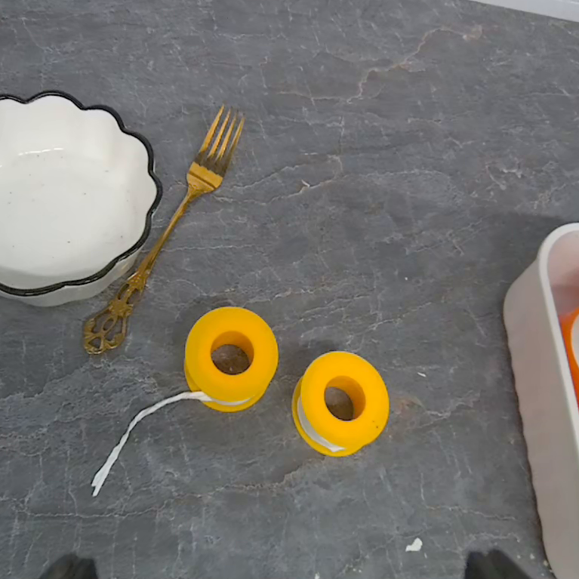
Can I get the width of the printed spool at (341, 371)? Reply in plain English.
The physical width of the printed spool at (341, 371) comes out to 6.2 centimetres.

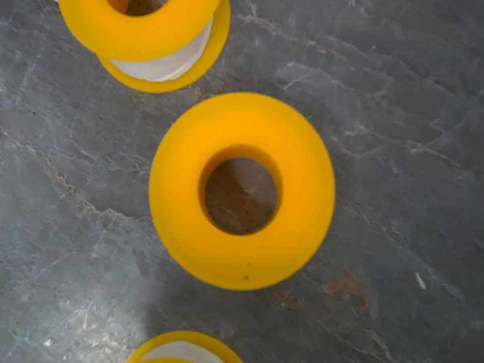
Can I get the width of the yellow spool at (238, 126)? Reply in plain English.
The physical width of the yellow spool at (238, 126) comes out to 5.8 centimetres.

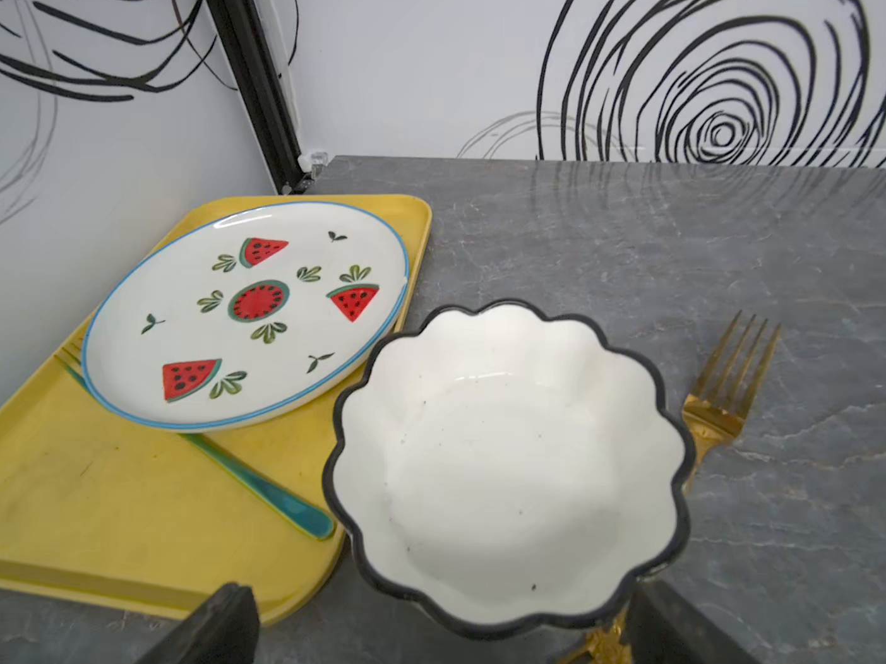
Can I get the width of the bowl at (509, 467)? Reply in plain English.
The physical width of the bowl at (509, 467) comes out to 13.8 centimetres.

